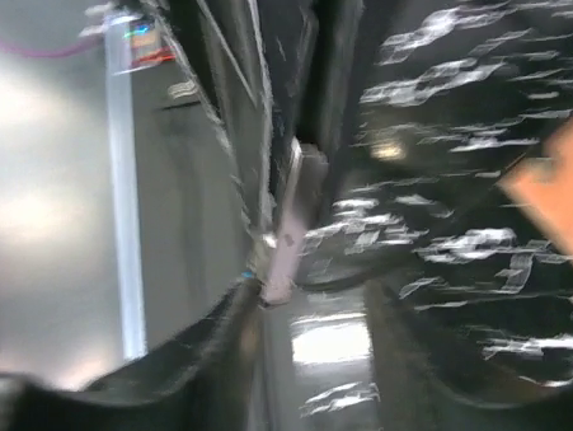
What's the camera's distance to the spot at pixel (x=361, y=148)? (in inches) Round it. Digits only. 19
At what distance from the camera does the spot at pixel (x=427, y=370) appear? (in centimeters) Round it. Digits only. 8
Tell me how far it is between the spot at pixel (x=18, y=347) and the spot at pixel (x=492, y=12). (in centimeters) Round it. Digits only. 59
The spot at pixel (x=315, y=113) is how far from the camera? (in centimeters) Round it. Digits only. 13
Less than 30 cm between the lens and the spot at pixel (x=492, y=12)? No.
